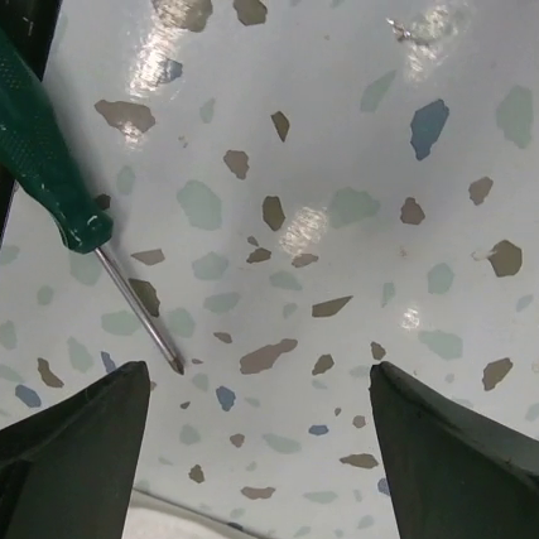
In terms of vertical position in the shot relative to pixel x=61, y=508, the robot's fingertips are further up.
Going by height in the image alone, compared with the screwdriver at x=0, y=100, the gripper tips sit lower.
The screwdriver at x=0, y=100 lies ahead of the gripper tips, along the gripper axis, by 68 mm.
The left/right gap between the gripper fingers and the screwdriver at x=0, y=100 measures 81 mm to the left.
